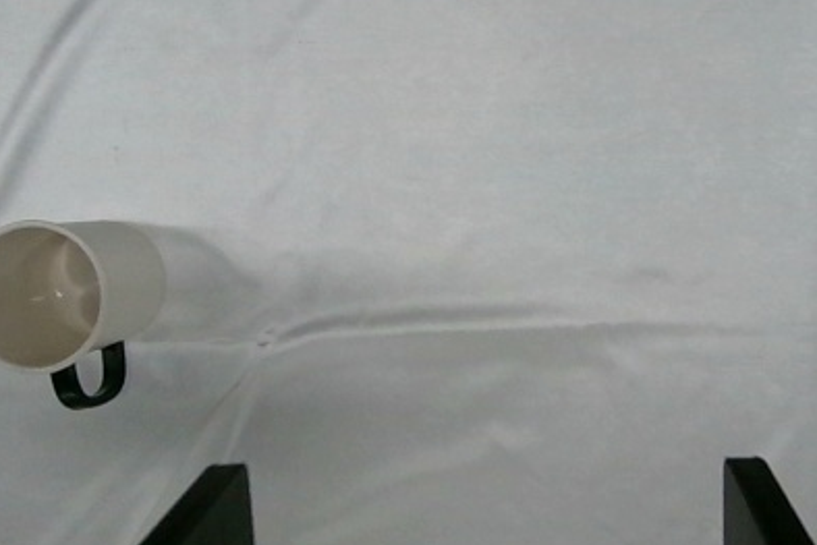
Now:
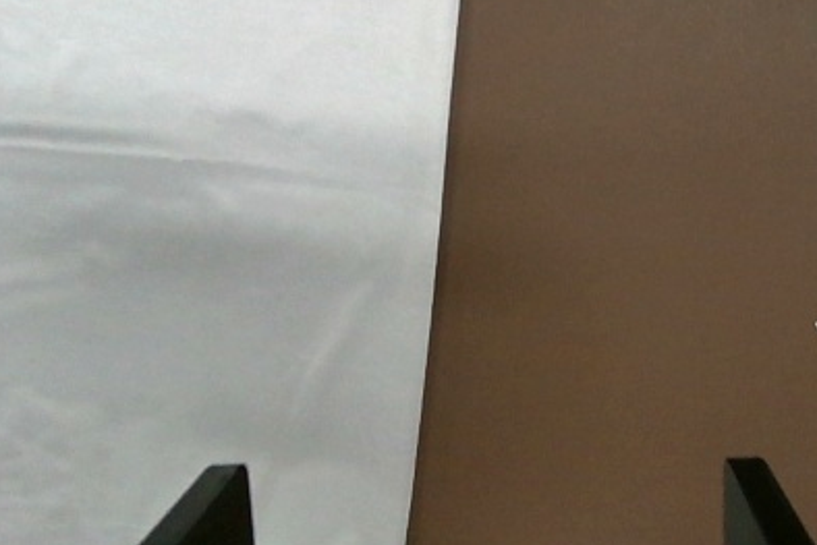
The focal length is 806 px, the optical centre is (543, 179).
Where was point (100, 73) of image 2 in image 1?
[493, 247]
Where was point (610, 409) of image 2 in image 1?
out of view
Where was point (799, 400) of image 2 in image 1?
out of view
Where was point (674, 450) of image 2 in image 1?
out of view
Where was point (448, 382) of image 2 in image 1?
out of view
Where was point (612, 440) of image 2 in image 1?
out of view
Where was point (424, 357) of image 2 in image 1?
out of view
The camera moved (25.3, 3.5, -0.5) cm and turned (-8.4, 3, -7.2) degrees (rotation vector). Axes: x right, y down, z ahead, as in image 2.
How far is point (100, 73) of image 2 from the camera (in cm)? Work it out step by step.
Same point in image 1: (493, 247)
Lens distortion: small
Without the rotation = (493, 247) rotated by (8.4, -3, 7.2) degrees = (450, 119)
Shift in x = 450 - 100 = 350 px
Pixels from centre = 450 - 543 = -93 px
Depth = (focal length * move right - pixels from centre * move ahead) / shift = (806 * 25.3 - (-93) * (-0.5)) / 350 = (20391.8 - 46.5) / 350 = 20345.3 / 350 = 58.1 cm
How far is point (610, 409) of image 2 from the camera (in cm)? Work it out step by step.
Same point in image 1: out of view, so can't triangulate
Depth by eye ~ 60.7 cm
